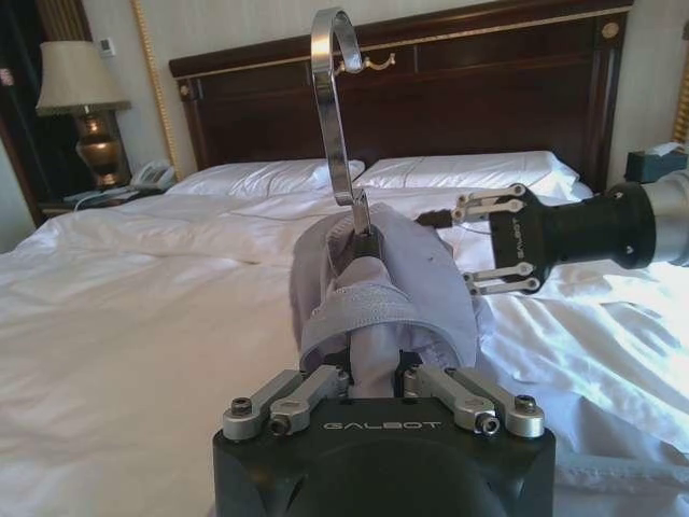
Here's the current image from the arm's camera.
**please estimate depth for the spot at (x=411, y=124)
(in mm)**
1776 millimeters

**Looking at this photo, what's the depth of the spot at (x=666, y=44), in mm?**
1361 millimeters

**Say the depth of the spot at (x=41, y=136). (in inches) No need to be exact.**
121 inches

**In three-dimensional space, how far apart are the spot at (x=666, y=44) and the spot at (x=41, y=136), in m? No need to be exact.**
3.70 meters

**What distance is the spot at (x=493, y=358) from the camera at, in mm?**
576 millimeters

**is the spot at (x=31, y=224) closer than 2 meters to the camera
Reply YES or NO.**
NO

